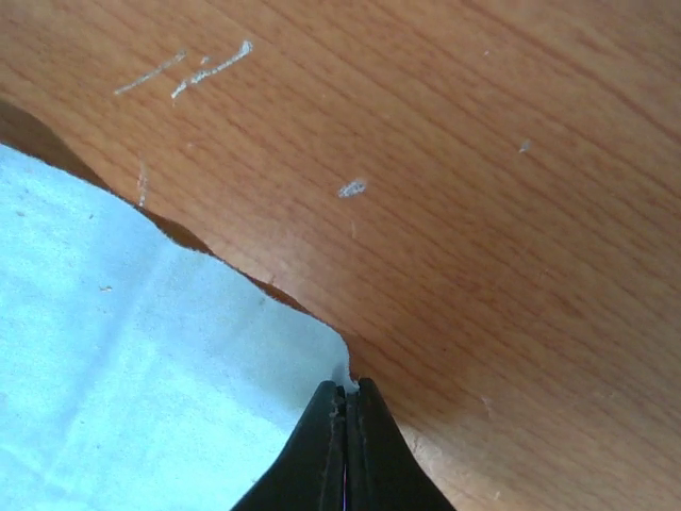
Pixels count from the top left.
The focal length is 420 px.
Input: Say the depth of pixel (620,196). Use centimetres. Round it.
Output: 8 centimetres
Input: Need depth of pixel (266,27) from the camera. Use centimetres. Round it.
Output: 8 centimetres
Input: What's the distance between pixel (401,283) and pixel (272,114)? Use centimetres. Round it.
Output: 4 centimetres
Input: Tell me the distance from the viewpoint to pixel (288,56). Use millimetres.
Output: 82 millimetres
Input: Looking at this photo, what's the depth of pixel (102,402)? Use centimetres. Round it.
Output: 11 centimetres
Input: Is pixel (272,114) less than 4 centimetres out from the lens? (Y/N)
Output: N
